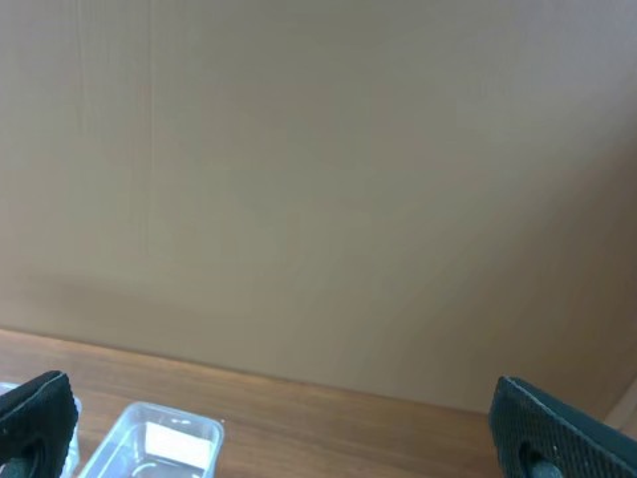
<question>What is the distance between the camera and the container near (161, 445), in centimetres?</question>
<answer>Roughly 55.6 centimetres from the viewpoint.</answer>
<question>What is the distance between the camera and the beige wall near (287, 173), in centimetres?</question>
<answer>Roughly 57.0 centimetres from the viewpoint.</answer>
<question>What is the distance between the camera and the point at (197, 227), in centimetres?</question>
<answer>Roughly 61.9 centimetres from the viewpoint.</answer>
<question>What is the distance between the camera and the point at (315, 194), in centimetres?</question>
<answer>Roughly 58.2 centimetres from the viewpoint.</answer>
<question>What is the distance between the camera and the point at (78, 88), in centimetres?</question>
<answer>Roughly 53.3 centimetres from the viewpoint.</answer>
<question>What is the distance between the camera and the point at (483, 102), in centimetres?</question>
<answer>Roughly 51.3 centimetres from the viewpoint.</answer>
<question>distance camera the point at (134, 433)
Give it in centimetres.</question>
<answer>Looks like 54.5 centimetres.</answer>
